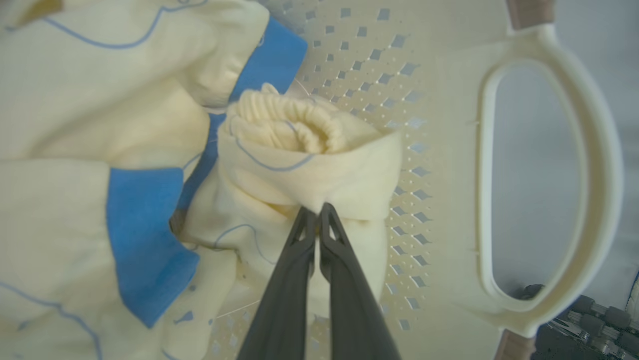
Prompt: Guess how far the spot at pixel (x=465, y=235) is from the lens.
Response: 4.3 inches.

Prompt: Depth of the spot at pixel (x=283, y=282) from the viewer?
Response: 2.6 inches.

Prompt: How far is the spot at pixel (x=456, y=56) from where the picture was taken?
Response: 3.8 inches.

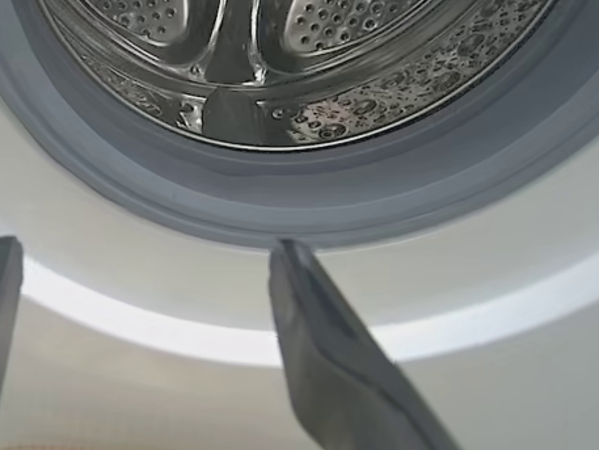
Prompt: Guess how far the spot at pixel (x=91, y=102) is from the lens.
Response: 12.1 inches.

Prompt: Depth of the spot at pixel (x=581, y=67) from the viewer?
Response: 12.7 inches.

Prompt: How far is the spot at pixel (x=396, y=162) from where the picture was taken?
Response: 14.3 inches.

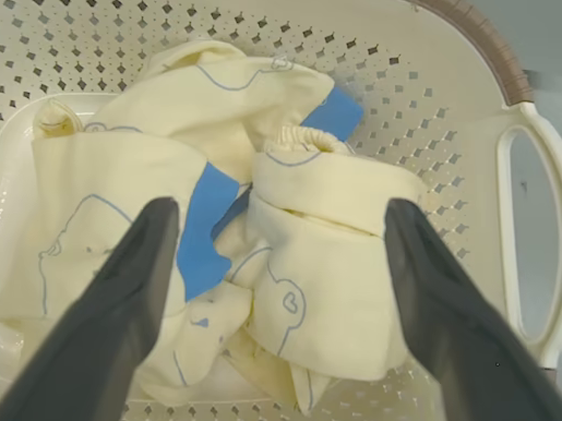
Prompt: Guess how far the spot at pixel (x=534, y=401) is from the lens.
Response: 2.7 inches.

Prompt: Depth of the spot at pixel (x=489, y=379) from the viewer?
Response: 2.9 inches.

Prompt: How far is the spot at pixel (x=63, y=227) from where the picture was taken?
Response: 10.2 inches.

